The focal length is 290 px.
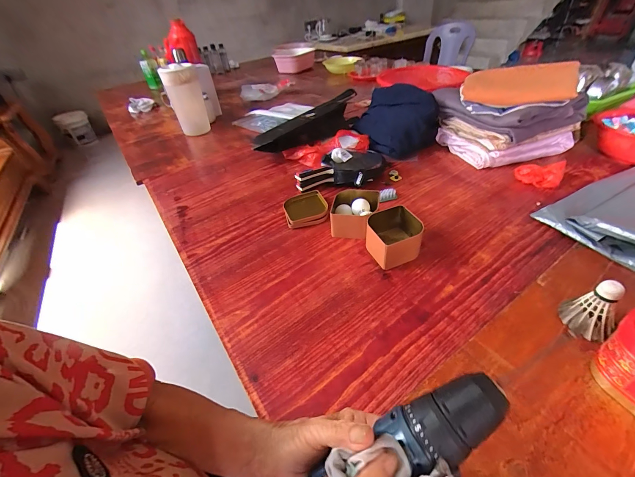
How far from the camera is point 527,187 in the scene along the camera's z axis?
0.723 m

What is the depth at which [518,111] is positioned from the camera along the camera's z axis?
28.48 inches

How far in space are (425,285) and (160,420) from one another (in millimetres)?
429

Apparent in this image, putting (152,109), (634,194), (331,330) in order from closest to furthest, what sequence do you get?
(331,330) < (634,194) < (152,109)

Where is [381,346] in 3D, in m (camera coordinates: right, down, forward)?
(0.097, 0.162, 0.443)

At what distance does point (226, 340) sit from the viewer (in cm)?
47.8

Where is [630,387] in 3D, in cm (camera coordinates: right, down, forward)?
(36.0, 17.2, 33.9)

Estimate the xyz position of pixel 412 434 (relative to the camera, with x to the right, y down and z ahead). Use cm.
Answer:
(6.8, 14.0, 21.1)

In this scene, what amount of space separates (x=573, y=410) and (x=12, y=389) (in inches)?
21.31

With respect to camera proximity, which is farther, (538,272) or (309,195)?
(309,195)

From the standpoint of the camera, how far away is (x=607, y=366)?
36.0cm

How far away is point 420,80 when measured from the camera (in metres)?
1.402

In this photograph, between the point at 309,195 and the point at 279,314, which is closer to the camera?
the point at 279,314

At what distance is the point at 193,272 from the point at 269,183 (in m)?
0.351

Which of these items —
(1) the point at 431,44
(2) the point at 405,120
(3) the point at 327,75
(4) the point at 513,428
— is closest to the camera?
(4) the point at 513,428

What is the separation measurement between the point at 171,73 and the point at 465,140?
99.4cm

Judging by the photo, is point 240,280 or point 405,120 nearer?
point 240,280

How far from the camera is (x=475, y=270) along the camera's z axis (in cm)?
54.1

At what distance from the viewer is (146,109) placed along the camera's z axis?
1.502 meters

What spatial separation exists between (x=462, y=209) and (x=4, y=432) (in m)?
0.746

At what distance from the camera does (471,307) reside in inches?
18.93

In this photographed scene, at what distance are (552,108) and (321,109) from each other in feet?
2.184

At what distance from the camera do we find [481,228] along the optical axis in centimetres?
62.3
